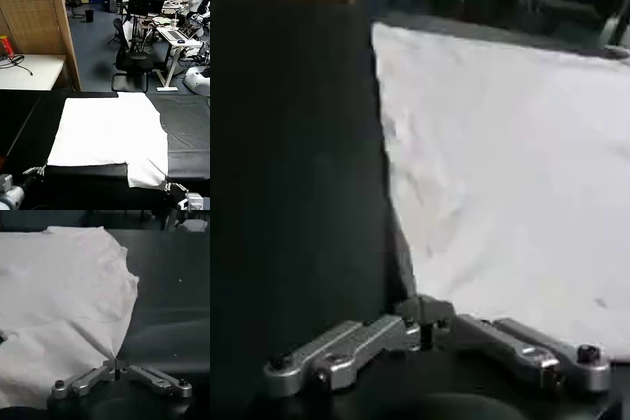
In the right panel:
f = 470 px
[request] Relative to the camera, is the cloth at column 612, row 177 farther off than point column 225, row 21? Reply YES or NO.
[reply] NO.
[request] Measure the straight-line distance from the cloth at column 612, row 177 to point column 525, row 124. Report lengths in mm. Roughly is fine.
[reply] Roughly 97mm.
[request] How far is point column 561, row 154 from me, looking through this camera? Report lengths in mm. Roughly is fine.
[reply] Roughly 430mm.
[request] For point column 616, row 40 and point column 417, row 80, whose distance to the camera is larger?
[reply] Point column 616, row 40.
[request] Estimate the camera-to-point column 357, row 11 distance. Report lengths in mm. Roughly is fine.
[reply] Roughly 623mm.
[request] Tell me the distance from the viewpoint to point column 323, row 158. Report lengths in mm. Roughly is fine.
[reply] Roughly 361mm.
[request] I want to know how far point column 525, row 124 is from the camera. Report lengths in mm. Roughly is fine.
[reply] Roughly 461mm.
